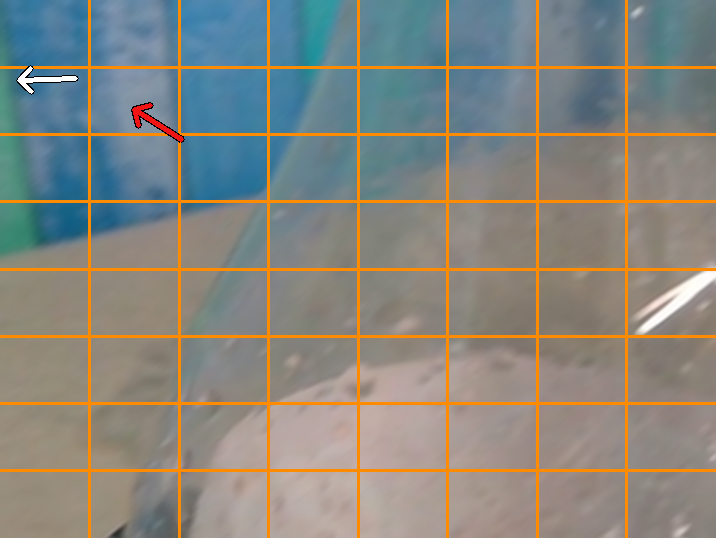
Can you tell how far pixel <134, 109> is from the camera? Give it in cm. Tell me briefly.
The range from the camera to pixel <134, 109> is 57.7 cm.
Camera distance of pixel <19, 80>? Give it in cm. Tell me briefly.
Pixel <19, 80> sits 53.4 cm from the camera.
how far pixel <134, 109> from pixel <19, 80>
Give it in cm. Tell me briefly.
The actual distance between pixel <134, 109> and pixel <19, 80> is close to 7.0 cm.
